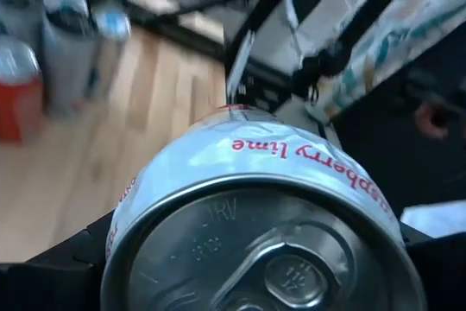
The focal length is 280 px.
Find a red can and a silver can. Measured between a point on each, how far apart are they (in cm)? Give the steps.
Red can: at (5, 72), depth ≈ 27.8 cm
Silver can: at (68, 27), depth ≈ 30.3 cm
Gap across the image ≈ 7.7 cm
Depth gap = 30.3 - 27.8 = 2.5 cm
Straight-line distance = √(gap across the image² + depth gap²) = √(7.7² + 2.5²) = 8.1 cm
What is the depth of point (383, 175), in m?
2.067
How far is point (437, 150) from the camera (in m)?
1.786
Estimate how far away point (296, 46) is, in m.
2.950
